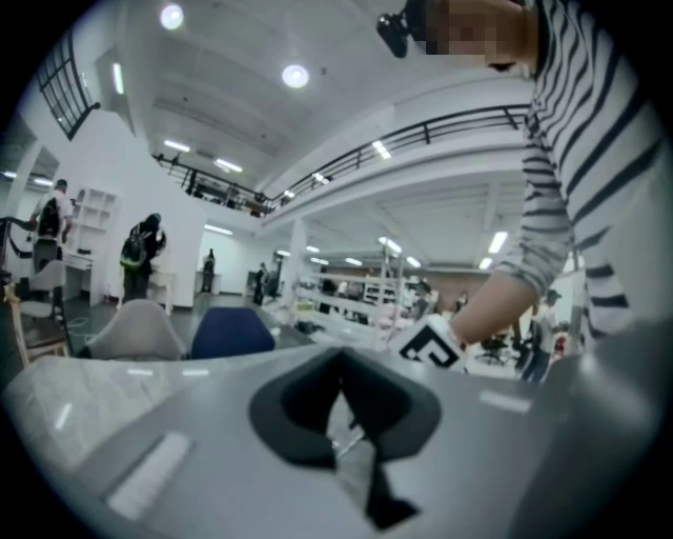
1. What's the depth of the spot at (371, 225) in this frame, in feet?
12.2
2. From this vantage point, how far off is the spot at (394, 245), in feet?
12.9
3. Give me the depth of the spot at (311, 204). I need it in feet.
10.1
4. Along the viewing direction, how far away is the spot at (461, 198), in feet?
6.6
5. What is the direct line distance between the spot at (394, 245) and the spot at (435, 274), in feet?
9.1
6. I need to know which is nearer the camera, the spot at (218, 263) or the spot at (435, 274).
spot at (218, 263)
